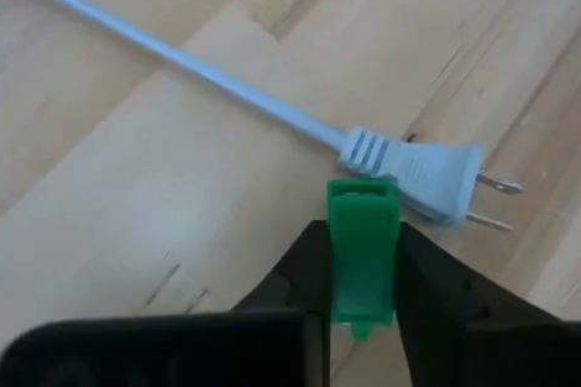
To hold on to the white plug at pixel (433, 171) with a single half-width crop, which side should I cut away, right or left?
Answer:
left
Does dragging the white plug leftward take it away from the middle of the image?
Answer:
no
